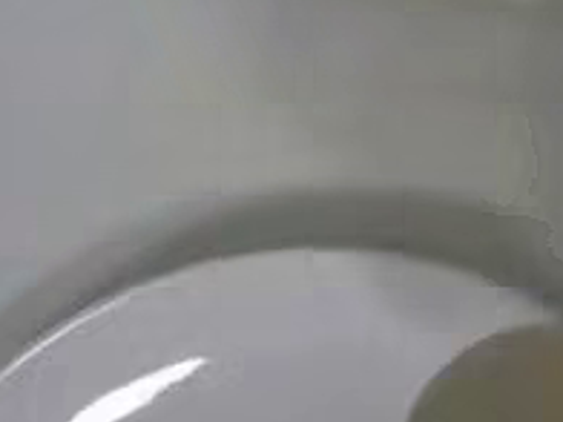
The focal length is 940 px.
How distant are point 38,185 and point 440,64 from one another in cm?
16.4

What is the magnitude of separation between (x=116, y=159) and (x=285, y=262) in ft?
0.256

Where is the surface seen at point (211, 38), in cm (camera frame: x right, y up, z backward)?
(-2.5, 6.8, -39.7)

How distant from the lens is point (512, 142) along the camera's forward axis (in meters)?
0.379

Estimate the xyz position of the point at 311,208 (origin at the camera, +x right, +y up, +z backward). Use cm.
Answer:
(1.3, 0.1, -38.3)

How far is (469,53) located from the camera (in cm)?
38.5

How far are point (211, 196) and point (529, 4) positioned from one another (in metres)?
0.152

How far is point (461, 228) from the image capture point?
0.376 m

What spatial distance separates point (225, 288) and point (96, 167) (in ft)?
0.233

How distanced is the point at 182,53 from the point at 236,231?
0.075 meters

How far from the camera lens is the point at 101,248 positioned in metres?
0.391

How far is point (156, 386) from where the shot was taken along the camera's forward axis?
0.369 meters

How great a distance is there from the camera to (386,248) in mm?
377

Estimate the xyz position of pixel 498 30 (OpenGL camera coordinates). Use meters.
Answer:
(0.090, 0.075, -0.385)

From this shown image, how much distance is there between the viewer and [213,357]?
367 millimetres

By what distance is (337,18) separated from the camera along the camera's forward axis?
1.290ft

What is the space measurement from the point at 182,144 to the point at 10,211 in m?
0.069

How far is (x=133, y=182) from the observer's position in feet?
1.289
